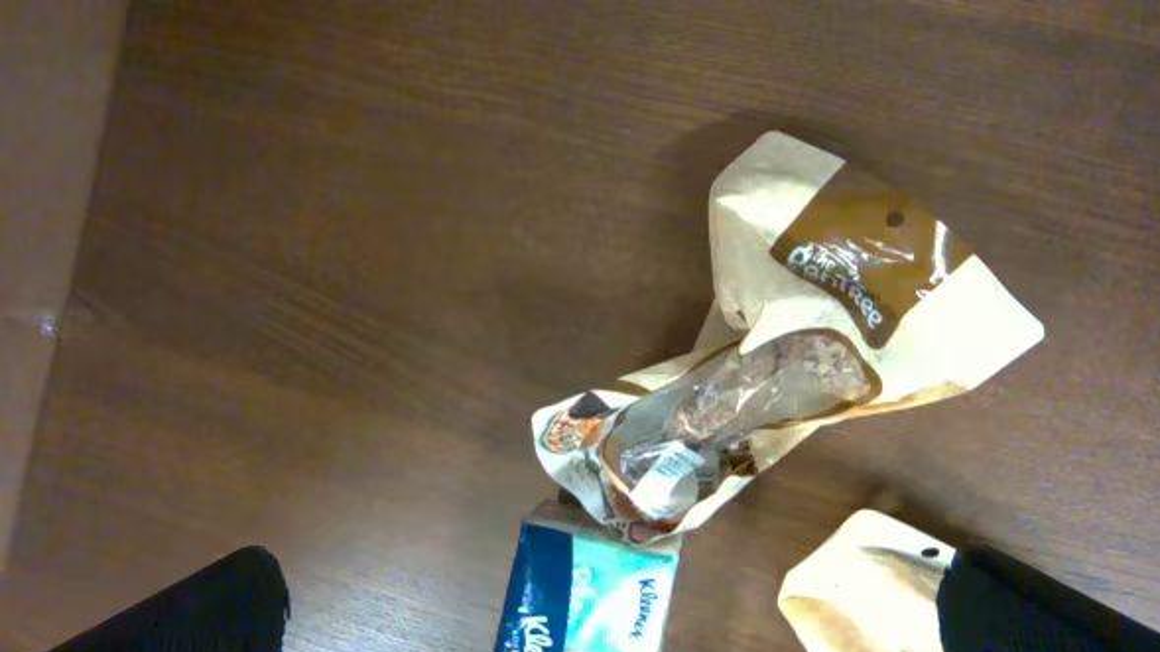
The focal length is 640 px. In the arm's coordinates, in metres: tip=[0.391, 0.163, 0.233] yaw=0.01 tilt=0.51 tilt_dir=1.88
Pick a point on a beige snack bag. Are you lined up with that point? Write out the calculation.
Beige snack bag: pixel (877, 318)
Going straight down, the gripper lands at: (697, 443)
Gap right in the picture ≈ 0.081 m
Gap up in the picture ≈ 0.058 m
Picture right, in the arm's axes = (cos(yaw), sin(yaw)) = (cos(0.01), sin(0.01)) = (1.000, 0.010)
Picture up, in the arm's axes = (-sin(yaw), cos(yaw)) = (-0.010, 1.000)
Move = gap right * picture right + gap up * picture up = 0.081 * (1.000, 0.010) + 0.058 * (-0.010, 1.000) = (0.080, 0.059) m
Target = tip + move = (0.391, 0.163) + (0.080, 0.059) = (0.471, 0.222) m
Distance to move = sqrt(0.080^2 + 0.059^2) = 0.099 m
Lined up (within 0.02 m)? 0.099 >= 0.02, so no
